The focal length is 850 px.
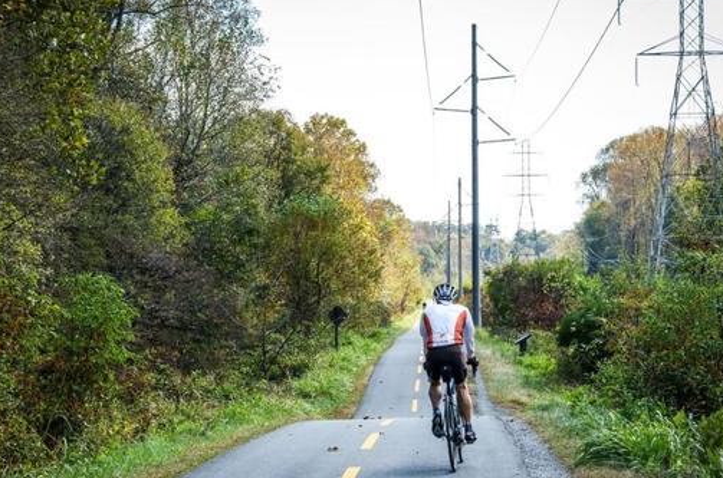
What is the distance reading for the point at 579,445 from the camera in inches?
420

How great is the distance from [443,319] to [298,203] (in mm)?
23838

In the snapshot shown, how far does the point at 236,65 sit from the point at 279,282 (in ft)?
28.1

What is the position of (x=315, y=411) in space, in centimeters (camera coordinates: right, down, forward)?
(-122, 458, 2241)

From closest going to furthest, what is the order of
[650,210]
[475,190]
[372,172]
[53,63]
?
[53,63]
[475,190]
[372,172]
[650,210]

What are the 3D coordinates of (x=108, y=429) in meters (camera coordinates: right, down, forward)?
(-4.46, 3.37, 14.96)

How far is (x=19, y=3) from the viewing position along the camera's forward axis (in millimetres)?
10405

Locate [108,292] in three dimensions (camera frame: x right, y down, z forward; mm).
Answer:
(-4721, 995, 15907)

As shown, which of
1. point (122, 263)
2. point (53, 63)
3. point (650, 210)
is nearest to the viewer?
point (53, 63)

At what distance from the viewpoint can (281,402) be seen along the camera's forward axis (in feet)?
71.3

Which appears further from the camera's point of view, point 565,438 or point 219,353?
point 219,353

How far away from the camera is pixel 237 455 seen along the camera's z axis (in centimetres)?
1167

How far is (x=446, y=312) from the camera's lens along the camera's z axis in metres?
9.92

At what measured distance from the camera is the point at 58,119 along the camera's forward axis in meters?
10.8

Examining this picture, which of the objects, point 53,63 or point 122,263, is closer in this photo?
point 53,63

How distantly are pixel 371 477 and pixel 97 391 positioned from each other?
7.73 metres

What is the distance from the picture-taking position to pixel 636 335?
48.2 ft

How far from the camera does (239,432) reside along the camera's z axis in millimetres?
15504

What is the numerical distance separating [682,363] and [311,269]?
22.4 metres

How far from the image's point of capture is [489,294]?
46885 mm

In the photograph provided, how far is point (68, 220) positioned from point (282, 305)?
46.6 ft

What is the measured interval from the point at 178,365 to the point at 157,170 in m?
5.66

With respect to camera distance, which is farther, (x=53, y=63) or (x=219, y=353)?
(x=219, y=353)
